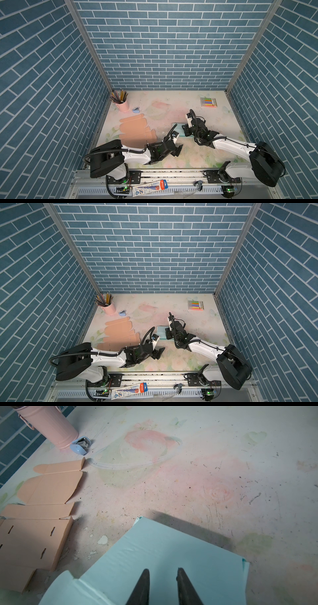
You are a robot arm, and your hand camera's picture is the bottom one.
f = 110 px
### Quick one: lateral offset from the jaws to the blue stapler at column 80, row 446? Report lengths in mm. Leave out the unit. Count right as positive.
-239

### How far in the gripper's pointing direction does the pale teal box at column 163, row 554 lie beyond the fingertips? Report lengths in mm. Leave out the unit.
30

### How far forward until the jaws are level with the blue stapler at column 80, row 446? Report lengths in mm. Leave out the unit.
319

